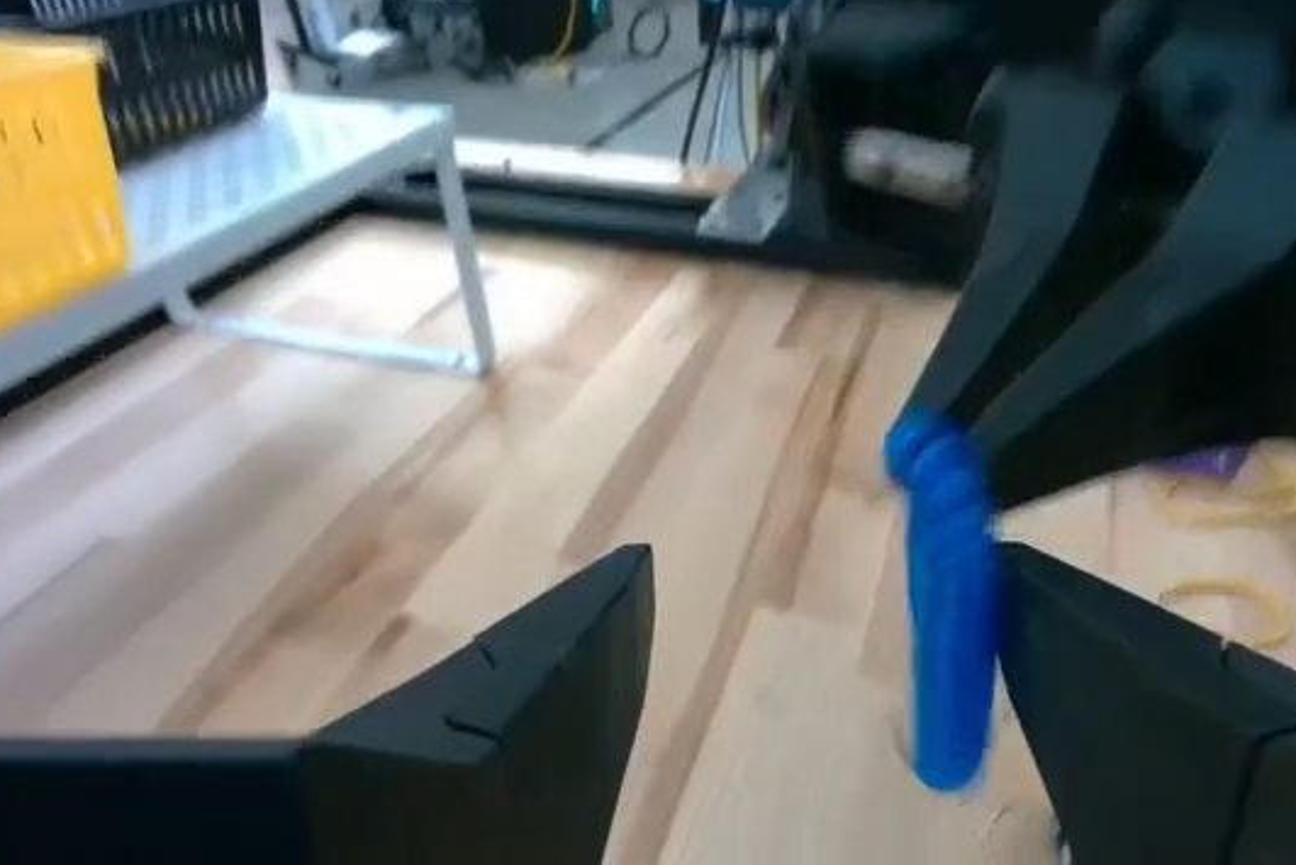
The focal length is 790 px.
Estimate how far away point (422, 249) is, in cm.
56.1
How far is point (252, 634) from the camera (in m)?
0.294
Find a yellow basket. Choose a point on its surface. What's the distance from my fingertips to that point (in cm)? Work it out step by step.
Where the fingertips would meet: at (827, 573), depth ≈ 11.0 cm
Yellow basket: at (47, 208), depth ≈ 20.5 cm
Forward = object depth - fingertip depth = 20.5 - 11.0 = 9.5 cm
Right of the fingertips ≈ -19.6 cm
Down from the fingertips ≈ -7.9 cm
Total distance = √(forward² + right² + down²) = √(9.5² + (-19.6)² + (-7.9)²) = 23.2 cm
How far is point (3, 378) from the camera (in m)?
0.204
